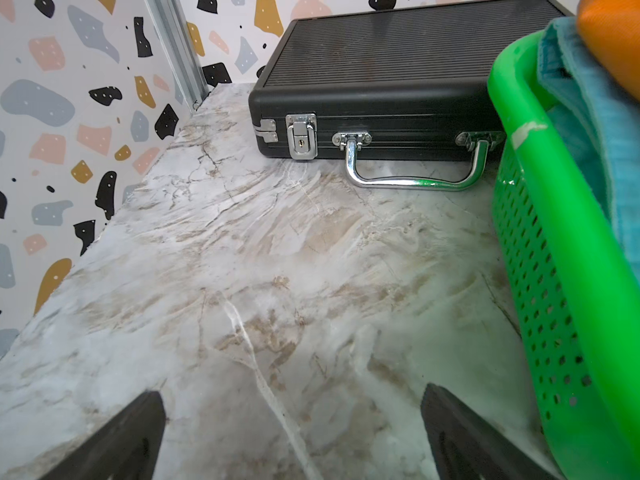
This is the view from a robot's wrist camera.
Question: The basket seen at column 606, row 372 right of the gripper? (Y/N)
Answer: Y.

